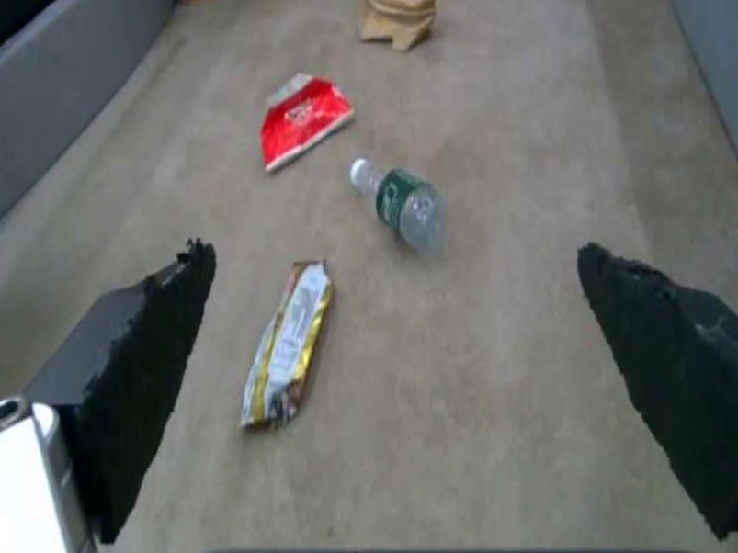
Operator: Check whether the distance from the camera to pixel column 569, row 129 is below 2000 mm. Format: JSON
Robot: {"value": true}
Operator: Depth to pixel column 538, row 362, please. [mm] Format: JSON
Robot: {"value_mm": 448}
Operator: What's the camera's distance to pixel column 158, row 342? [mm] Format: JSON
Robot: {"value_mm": 94}
